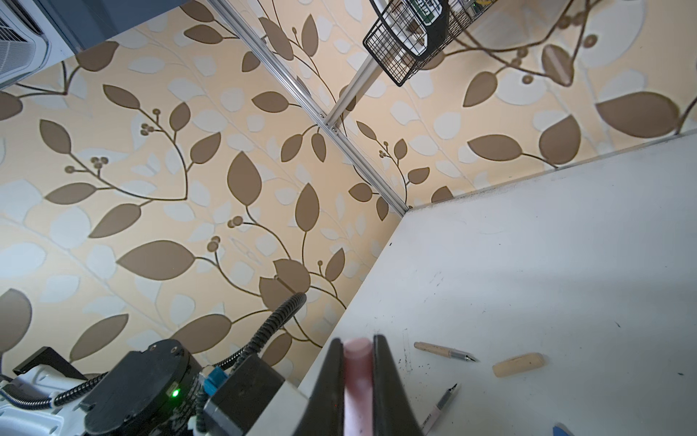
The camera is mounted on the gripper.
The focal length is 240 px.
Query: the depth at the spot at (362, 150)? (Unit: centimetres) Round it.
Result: Close to 88 centimetres.
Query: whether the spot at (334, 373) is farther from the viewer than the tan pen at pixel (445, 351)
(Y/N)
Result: N
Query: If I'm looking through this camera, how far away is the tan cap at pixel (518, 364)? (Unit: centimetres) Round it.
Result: About 30 centimetres from the camera.
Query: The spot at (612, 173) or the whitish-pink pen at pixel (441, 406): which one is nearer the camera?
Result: The whitish-pink pen at pixel (441, 406), I think.
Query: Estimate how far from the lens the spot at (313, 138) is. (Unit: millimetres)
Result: It's roughly 866 millimetres from the lens.
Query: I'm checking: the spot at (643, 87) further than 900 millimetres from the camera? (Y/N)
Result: N
